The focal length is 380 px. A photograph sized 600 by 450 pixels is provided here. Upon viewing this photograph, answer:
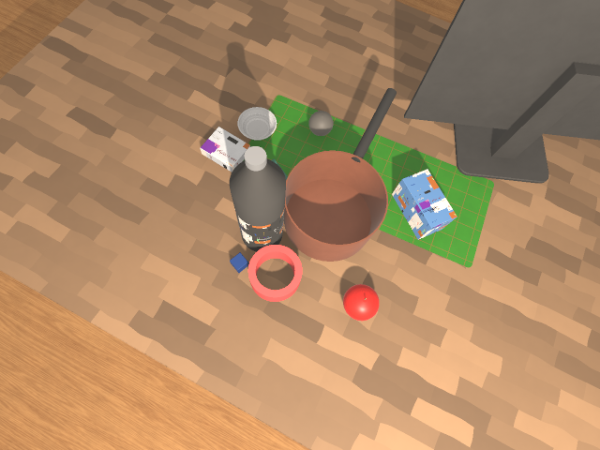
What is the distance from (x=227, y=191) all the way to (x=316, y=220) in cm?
20.7

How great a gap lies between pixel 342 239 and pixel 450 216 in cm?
22.2

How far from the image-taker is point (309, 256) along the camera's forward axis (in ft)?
2.58

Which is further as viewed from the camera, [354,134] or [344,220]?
[354,134]

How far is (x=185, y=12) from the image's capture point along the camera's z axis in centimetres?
100.9

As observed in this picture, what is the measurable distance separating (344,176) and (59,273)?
0.61m

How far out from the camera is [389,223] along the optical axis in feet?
2.71

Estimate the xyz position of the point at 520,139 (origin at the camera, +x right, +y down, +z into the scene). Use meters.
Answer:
(0.483, -0.188, 0.824)

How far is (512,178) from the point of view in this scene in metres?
0.88

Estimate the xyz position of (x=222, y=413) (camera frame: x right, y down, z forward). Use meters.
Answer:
(-0.270, 0.660, 1.317)

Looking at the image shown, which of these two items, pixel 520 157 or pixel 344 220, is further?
pixel 520 157

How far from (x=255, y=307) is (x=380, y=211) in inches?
12.34

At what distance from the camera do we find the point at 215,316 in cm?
73.4

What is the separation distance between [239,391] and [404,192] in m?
0.51

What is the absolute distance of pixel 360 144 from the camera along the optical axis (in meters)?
0.76

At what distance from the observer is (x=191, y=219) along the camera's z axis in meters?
0.80

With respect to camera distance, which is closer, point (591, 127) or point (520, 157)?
point (591, 127)

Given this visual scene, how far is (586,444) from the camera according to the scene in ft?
2.28

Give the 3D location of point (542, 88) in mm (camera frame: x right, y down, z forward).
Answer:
(462, -260, 717)

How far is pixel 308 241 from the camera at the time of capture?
2.299ft

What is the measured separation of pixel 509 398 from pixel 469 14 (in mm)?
684
